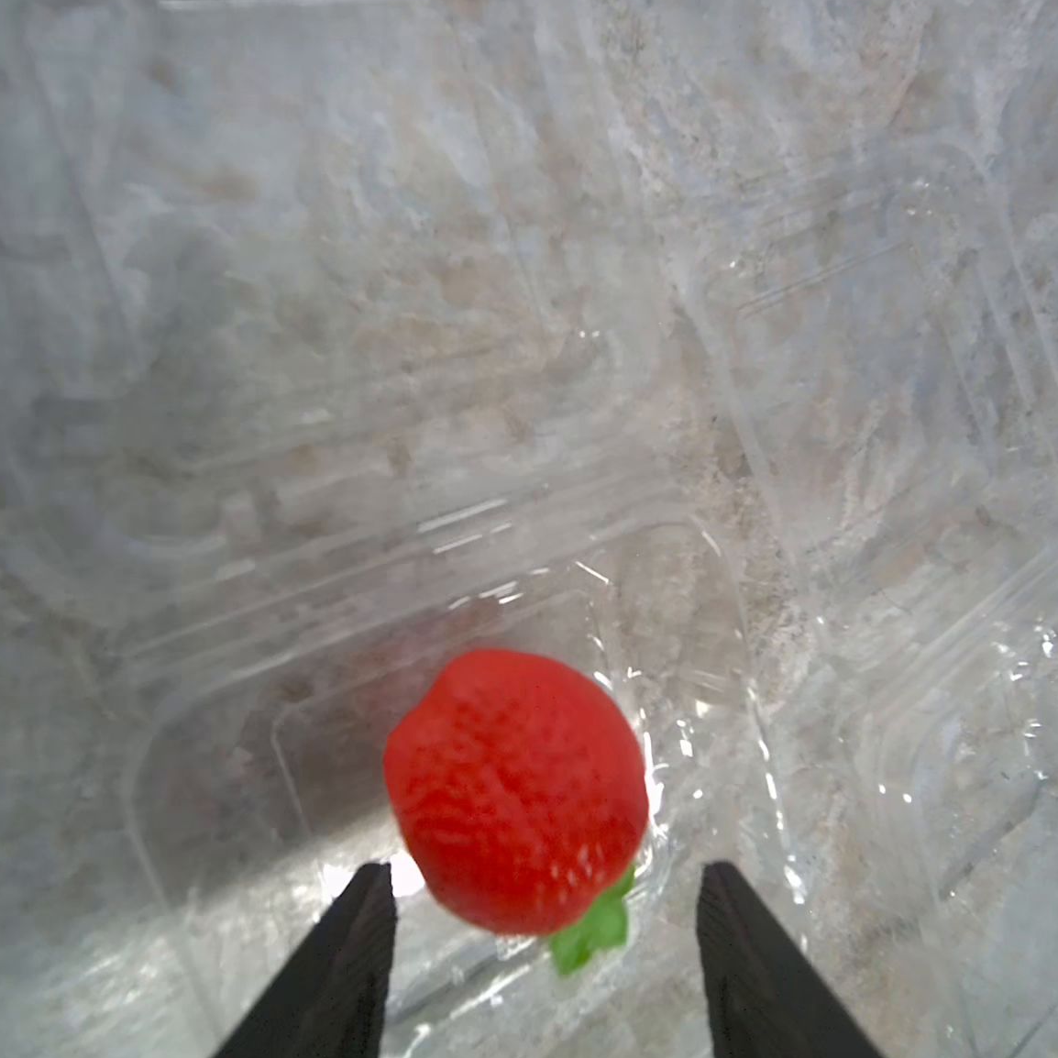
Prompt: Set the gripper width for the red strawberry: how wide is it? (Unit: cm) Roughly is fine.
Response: 4 centimeters

